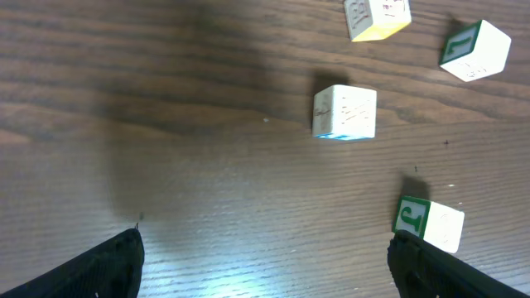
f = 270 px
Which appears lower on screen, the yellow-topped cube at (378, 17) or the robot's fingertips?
the robot's fingertips
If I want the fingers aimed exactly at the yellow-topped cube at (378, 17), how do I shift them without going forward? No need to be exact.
73 mm right, then 73 mm up
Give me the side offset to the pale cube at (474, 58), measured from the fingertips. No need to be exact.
154 mm right
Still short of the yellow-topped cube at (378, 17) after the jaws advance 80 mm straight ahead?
yep
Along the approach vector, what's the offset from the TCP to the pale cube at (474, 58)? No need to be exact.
136 mm
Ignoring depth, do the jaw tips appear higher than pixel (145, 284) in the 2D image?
yep
